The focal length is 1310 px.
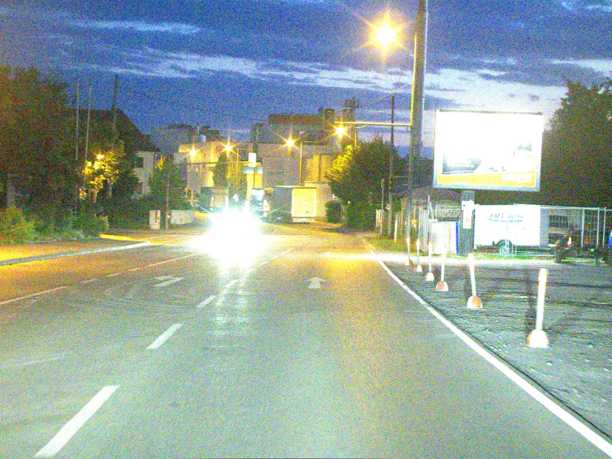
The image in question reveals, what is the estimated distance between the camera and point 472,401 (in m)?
10.6

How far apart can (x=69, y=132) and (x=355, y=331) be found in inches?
1953

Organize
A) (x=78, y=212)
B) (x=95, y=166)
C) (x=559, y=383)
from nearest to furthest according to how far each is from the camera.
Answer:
(x=559, y=383) → (x=78, y=212) → (x=95, y=166)

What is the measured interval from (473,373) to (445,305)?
29.3ft

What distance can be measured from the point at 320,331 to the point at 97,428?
7.34 metres

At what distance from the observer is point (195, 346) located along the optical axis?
14.2 m

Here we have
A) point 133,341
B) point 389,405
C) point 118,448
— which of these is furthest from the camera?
point 133,341

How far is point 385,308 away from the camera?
2030 centimetres

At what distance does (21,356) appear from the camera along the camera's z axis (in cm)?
1300

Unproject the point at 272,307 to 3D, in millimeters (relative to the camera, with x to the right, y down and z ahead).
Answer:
(-522, 1198, 20266)

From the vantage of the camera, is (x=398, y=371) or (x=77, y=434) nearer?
(x=77, y=434)

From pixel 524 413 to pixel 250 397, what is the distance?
7.17 ft

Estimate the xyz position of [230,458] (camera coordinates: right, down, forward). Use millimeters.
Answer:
(-460, 1378, 7932)

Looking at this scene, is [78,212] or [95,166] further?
[95,166]

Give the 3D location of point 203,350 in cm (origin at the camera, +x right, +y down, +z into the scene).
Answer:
(-108, 127, 1378)

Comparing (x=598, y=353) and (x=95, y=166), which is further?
(x=95, y=166)

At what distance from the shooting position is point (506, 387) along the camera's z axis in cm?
1131

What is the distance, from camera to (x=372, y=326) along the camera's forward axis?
16.9 m

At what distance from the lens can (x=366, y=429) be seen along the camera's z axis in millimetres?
8991

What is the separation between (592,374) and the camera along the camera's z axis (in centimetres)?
1271

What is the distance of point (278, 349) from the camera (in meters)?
14.2

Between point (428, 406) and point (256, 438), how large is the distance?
199 centimetres

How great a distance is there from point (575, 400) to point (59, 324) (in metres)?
7.75
